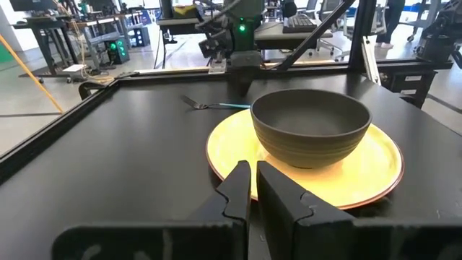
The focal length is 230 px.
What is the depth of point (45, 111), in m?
2.689
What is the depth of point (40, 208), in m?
0.294
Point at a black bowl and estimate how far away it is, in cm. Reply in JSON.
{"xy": [312, 122], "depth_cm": 37.2}
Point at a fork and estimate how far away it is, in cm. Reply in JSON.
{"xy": [196, 105], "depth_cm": 53.5}
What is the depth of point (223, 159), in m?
0.337
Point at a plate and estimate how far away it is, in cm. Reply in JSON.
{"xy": [350, 183], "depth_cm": 28.1}
